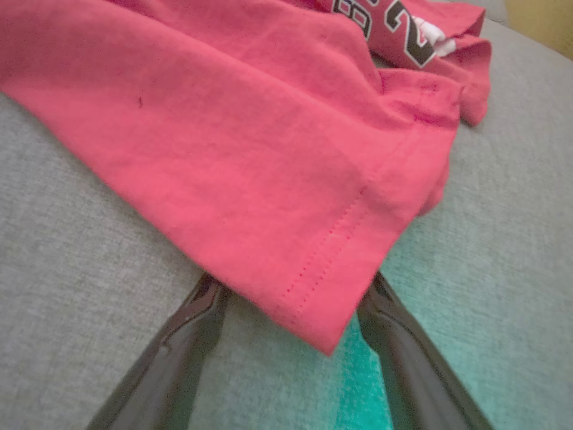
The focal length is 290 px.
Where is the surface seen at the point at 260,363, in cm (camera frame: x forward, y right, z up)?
(8.8, -0.8, -4.6)

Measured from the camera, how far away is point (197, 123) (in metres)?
0.105

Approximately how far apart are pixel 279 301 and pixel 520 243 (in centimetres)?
11.8

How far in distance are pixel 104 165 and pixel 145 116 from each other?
22 mm

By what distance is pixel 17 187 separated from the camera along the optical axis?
9.7 cm

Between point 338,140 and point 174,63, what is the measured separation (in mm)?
63

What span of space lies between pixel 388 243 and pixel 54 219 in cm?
10.9

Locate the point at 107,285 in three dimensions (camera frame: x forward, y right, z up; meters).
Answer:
(0.090, -0.056, -0.022)

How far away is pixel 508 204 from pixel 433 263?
0.059 metres

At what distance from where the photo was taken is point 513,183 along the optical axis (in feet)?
0.487

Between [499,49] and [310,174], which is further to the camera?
[499,49]

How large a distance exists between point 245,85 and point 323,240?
60 millimetres

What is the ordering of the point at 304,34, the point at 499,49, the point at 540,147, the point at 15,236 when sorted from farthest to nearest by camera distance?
the point at 499,49, the point at 540,147, the point at 304,34, the point at 15,236

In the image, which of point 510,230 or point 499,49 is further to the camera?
point 499,49

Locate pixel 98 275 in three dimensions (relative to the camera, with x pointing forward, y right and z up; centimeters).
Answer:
(9.1, -5.9, -1.9)

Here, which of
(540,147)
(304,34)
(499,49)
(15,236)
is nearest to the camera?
(15,236)

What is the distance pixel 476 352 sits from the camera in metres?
0.102

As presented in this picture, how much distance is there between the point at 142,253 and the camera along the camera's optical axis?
96mm

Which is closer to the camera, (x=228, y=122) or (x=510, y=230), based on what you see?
(x=228, y=122)

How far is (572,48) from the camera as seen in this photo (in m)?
0.414

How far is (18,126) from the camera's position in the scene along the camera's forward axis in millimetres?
107

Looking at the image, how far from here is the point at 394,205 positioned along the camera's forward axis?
0.098m

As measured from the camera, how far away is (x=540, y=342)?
109 mm
